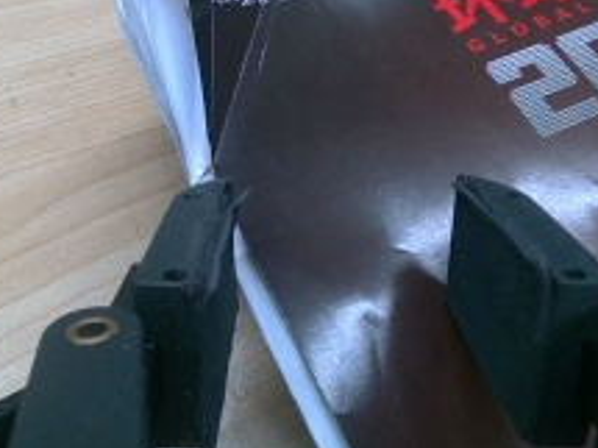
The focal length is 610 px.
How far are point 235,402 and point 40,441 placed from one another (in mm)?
88

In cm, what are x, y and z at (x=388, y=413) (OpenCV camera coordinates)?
(1.3, 2.9, 9.4)

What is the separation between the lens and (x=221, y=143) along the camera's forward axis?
0.387 feet

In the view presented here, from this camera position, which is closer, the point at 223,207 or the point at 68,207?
the point at 223,207

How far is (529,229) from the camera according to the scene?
8.1 centimetres

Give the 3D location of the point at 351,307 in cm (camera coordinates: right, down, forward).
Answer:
(0.9, 1.4, 10.1)

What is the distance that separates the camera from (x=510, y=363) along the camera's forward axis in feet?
0.265

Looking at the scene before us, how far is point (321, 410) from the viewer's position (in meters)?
0.097

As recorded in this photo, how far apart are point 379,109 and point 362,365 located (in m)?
0.050

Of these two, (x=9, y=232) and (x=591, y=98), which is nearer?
(x=591, y=98)

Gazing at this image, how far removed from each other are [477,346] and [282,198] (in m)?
0.041

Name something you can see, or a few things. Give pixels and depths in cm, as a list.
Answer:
- cover (527,140): 11.5 cm

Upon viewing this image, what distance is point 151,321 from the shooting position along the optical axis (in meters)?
0.073

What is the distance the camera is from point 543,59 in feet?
0.421

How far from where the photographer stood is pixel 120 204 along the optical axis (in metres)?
0.161

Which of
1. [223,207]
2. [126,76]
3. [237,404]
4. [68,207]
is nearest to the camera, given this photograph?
[223,207]

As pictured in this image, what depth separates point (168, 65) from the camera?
0.122 metres

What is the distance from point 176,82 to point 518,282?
0.078 metres
